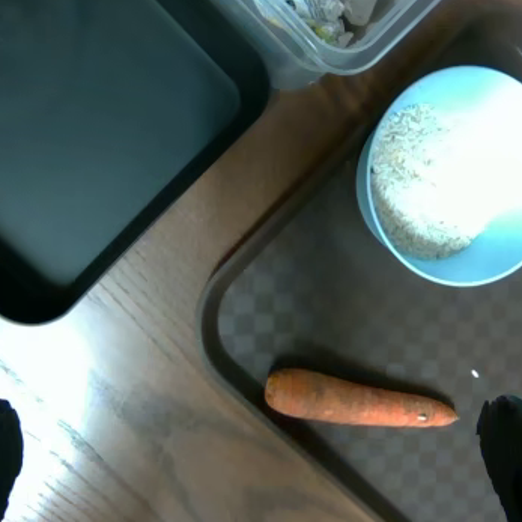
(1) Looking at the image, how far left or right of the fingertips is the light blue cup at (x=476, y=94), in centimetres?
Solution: right by 13.3
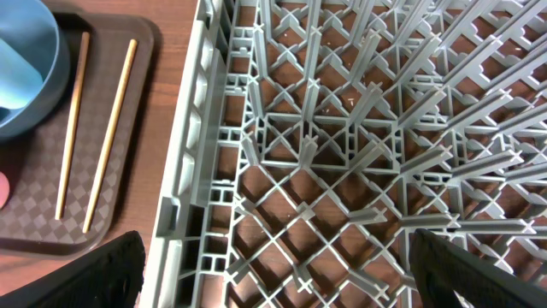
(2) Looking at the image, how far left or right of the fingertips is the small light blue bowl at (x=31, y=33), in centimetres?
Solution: left by 30.9
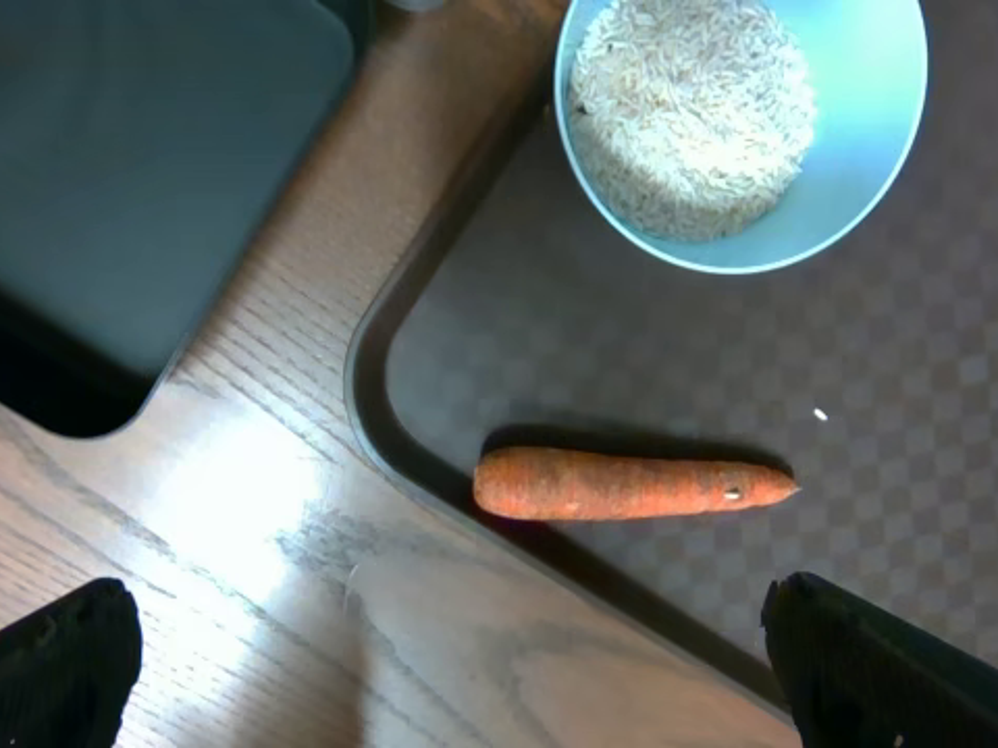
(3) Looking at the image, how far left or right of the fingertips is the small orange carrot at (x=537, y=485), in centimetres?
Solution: right by 3.4
